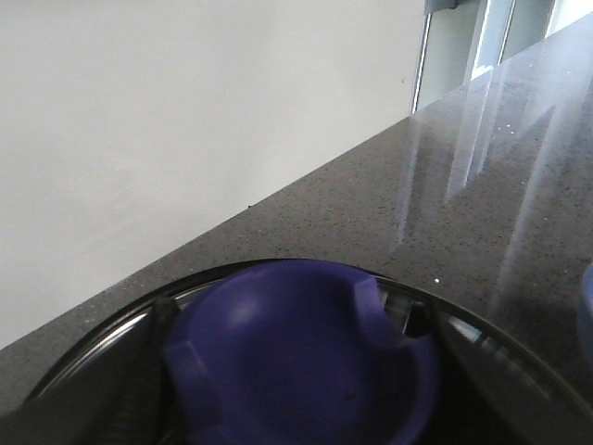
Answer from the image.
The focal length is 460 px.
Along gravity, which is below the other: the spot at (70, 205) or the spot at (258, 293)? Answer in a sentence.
Of the spot at (70, 205) and the spot at (258, 293), the spot at (70, 205) is lower.
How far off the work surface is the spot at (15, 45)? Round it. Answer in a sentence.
Measured up from the work surface, the spot at (15, 45) is at 0.20m.
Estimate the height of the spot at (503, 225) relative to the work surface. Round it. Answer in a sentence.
The spot at (503, 225) is 0.00m above the work surface.
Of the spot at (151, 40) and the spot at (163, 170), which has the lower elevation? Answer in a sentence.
Of the spot at (151, 40) and the spot at (163, 170), the spot at (163, 170) is lower.
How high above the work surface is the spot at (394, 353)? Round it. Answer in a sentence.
The spot at (394, 353) is 0.20m above the work surface.
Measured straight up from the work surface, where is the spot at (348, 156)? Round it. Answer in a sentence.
Measured up from the work surface, the spot at (348, 156) is at 0.00m.
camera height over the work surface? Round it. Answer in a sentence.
The lens's height over the work surface is 0.28m.
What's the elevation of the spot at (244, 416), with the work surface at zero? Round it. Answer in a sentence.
The spot at (244, 416) is 0.20m above the work surface.
